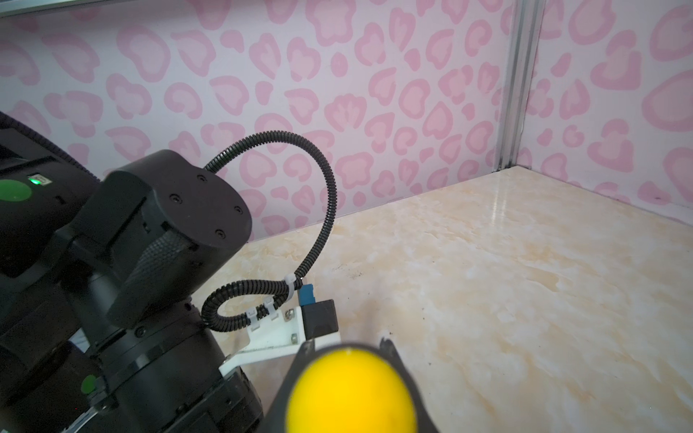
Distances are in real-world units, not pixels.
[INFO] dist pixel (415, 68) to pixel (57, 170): 21 inches
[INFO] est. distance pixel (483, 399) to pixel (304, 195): 18 inches
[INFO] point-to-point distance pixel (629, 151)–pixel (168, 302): 25 inches
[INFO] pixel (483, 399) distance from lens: 8 inches
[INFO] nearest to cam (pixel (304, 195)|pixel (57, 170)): pixel (57, 170)
